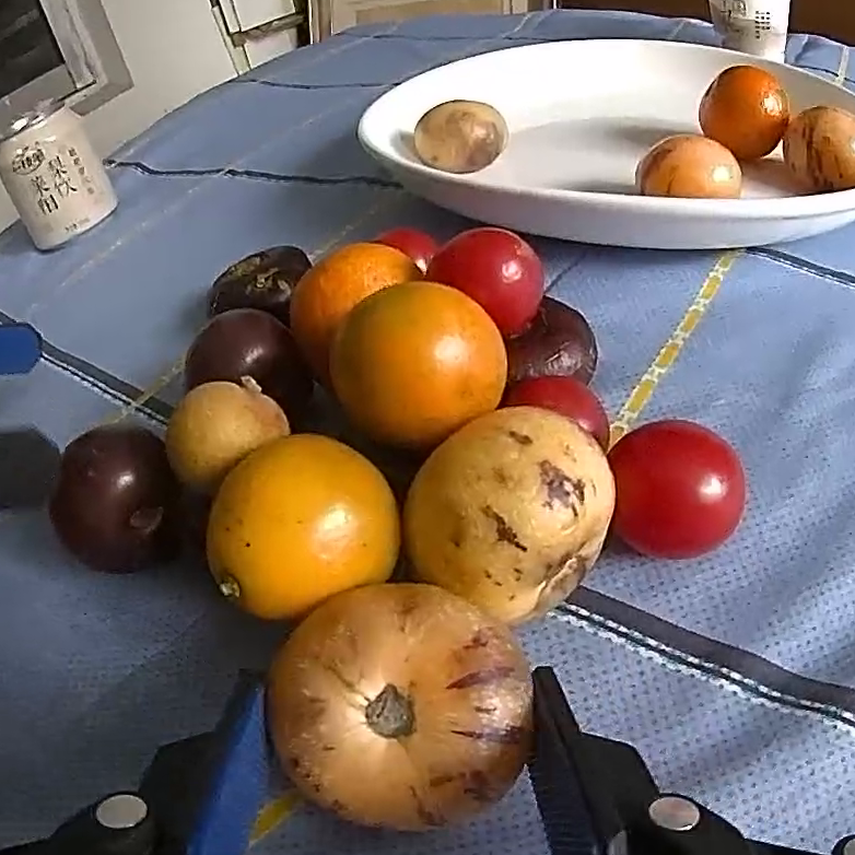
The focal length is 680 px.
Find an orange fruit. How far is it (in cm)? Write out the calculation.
Location: (418, 359)
Endpoints: (343, 406), (489, 317)
Apparent size = sqrt((489 - 343)**2 + (406 - 317)**2) = 171 px
Physical size ~ 3.6 cm
Depth = focal length * physical size / apparent size = 680 * 3.6 / 171 = 14.3 cm
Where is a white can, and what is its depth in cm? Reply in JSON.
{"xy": [54, 176], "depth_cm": 34.3}
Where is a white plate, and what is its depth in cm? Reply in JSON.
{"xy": [588, 107], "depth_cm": 32.0}
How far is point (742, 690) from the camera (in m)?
0.12
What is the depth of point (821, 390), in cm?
16.8
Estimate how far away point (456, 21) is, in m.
0.58
